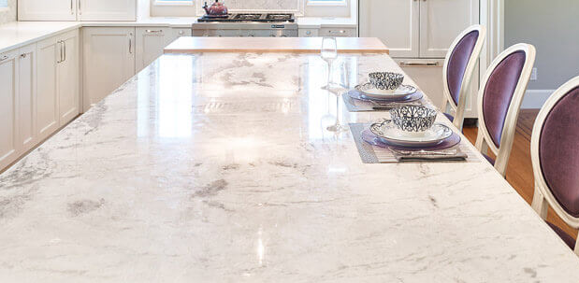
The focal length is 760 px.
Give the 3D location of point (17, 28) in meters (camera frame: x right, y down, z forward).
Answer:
(-2.01, -0.84, 5.50)

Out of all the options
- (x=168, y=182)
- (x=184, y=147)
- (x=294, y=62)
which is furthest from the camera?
(x=294, y=62)

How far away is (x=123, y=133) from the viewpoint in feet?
6.52

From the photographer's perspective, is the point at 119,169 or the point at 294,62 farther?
the point at 294,62

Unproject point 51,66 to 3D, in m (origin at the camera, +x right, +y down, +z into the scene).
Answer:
(-1.73, -0.54, 5.44)

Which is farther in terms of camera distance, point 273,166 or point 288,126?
point 288,126

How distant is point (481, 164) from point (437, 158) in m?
0.10

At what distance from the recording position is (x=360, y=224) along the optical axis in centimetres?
129

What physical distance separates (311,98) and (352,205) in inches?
46.9

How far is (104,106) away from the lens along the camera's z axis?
2347 millimetres

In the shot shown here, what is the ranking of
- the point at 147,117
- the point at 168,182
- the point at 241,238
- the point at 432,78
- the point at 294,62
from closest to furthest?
the point at 241,238
the point at 168,182
the point at 147,117
the point at 294,62
the point at 432,78

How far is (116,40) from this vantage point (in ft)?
20.3

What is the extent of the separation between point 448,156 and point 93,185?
0.79m

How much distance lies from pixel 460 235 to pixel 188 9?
236 inches

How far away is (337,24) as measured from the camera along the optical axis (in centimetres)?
611

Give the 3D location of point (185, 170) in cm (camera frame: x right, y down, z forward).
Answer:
(-22, 6, 163)

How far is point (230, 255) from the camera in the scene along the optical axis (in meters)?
1.14

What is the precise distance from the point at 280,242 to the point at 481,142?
184 centimetres

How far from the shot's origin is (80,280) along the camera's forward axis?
1039 millimetres

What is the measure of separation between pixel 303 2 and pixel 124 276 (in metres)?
6.05

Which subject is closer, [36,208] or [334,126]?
[36,208]

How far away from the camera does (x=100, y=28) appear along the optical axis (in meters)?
6.19

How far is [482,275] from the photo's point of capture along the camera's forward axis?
42.8 inches
